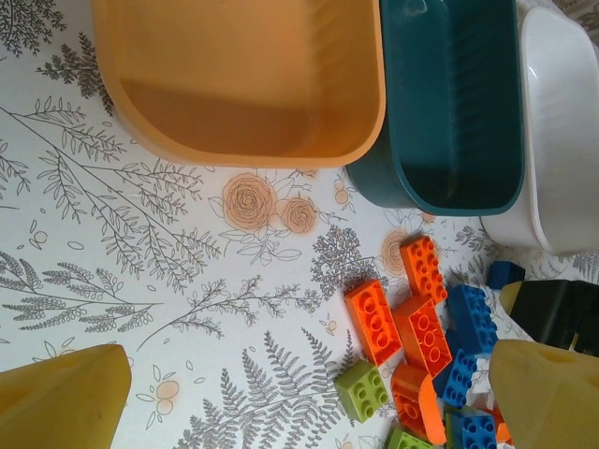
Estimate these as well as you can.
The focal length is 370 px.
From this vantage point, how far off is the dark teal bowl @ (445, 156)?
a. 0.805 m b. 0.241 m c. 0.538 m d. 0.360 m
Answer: d. 0.360 m
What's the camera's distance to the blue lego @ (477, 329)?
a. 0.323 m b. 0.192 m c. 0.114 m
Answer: a. 0.323 m
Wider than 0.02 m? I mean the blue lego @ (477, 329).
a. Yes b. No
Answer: a. Yes
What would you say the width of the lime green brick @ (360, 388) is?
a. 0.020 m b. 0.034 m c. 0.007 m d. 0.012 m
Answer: b. 0.034 m
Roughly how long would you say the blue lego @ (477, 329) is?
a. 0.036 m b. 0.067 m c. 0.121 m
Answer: b. 0.067 m
